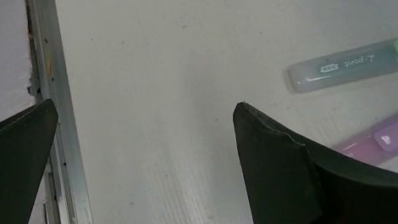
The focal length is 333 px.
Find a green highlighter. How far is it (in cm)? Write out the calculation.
Pixel: (361, 64)
Edges: (356, 47), (364, 78)
Size in pixels = √((364 - 356)² + (78 - 47)²) = 32 px
Actual size ≈ 2.5 cm
Depth = focal length · actual size / size in pixels = 333 · 2.5 / 32 = 26.0 cm
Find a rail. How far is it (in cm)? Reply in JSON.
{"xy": [48, 34], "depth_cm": 39.2}
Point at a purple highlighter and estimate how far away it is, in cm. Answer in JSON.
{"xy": [387, 131], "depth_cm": 22.6}
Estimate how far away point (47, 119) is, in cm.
13.9
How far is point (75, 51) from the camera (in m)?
0.359
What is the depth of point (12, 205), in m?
0.107
